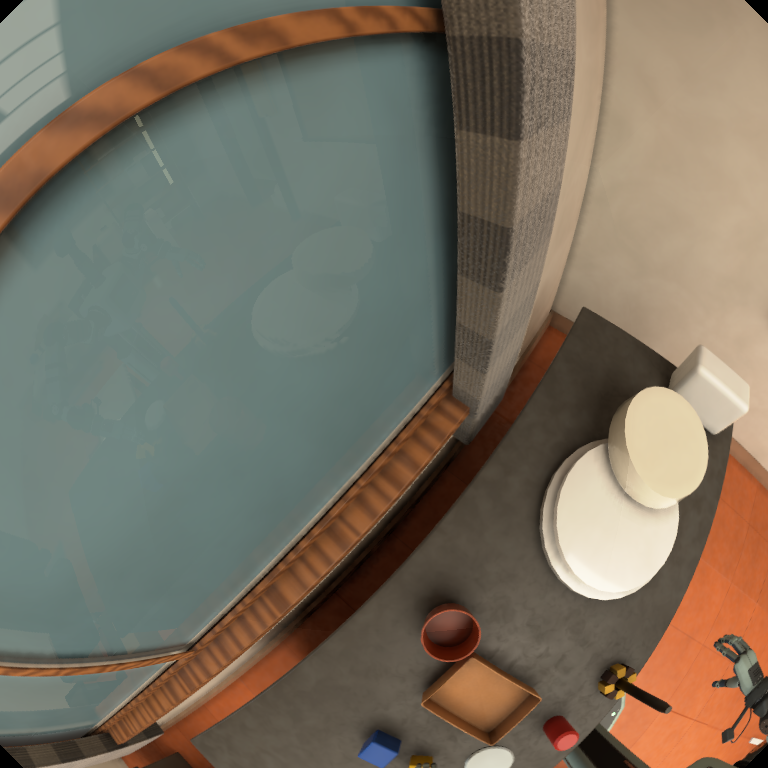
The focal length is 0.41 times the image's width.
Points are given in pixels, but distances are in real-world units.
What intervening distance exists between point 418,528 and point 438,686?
101.5cm

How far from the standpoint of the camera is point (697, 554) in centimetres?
43.5

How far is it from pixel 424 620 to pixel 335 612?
3.294ft

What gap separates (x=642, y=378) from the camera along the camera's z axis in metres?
0.706

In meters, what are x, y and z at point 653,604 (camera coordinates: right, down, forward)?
(0.631, 0.516, 0.418)

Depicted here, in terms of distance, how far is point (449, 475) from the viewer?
1529 millimetres

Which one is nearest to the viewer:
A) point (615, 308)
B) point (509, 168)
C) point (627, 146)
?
point (509, 168)

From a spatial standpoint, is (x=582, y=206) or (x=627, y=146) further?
(x=582, y=206)

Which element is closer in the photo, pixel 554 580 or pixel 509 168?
pixel 509 168

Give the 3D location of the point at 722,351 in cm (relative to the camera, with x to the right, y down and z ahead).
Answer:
(174.3, -16.7, 95.7)

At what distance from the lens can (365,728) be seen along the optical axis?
1.311 ft

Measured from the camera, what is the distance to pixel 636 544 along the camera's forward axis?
45.8 cm

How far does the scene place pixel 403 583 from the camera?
580 millimetres

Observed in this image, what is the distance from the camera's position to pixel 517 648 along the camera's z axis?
46.0cm

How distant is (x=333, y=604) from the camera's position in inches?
50.28

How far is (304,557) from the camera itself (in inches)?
25.19

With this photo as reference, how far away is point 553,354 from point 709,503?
1.392 metres

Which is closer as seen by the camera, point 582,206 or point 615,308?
point 582,206

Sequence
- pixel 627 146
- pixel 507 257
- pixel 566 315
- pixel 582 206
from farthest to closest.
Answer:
pixel 566 315 > pixel 582 206 > pixel 627 146 > pixel 507 257

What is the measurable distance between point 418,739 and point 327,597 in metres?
0.973

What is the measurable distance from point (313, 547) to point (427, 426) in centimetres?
39.6

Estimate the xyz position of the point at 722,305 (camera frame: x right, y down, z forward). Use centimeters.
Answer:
(158.3, -36.7, 83.9)

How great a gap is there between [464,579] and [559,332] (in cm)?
177.6
